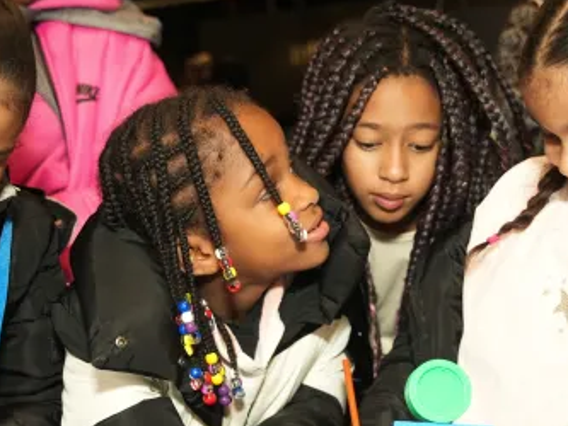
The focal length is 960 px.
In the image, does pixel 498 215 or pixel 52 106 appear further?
pixel 52 106

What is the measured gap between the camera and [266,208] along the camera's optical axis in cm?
144

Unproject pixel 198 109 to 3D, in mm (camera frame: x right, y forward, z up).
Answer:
(-130, 1495, 157)

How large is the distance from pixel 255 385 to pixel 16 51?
597 mm

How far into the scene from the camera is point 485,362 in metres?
1.44

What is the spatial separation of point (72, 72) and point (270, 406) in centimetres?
97

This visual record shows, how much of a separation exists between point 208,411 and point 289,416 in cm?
13

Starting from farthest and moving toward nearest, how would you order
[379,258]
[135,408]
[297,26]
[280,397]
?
[297,26] > [379,258] > [280,397] > [135,408]

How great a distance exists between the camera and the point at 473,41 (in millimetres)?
1805

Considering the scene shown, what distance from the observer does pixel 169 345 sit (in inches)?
51.1

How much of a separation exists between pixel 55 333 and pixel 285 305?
0.36m

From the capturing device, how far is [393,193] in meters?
1.68

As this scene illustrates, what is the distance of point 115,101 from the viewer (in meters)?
2.14

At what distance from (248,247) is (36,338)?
1.18 feet

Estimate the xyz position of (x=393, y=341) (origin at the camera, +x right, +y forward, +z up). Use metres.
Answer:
(0.20, 1.73, -0.23)

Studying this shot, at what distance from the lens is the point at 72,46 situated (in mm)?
2167

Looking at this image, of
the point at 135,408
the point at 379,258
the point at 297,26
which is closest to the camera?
the point at 135,408

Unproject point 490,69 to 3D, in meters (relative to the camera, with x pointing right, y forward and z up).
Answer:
(0.38, 1.78, 0.26)

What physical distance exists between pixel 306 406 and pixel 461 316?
29cm

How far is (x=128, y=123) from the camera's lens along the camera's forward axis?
1.54 meters

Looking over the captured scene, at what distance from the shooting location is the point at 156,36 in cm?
231

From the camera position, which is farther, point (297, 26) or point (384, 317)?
point (297, 26)

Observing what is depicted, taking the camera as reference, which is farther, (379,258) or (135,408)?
(379,258)
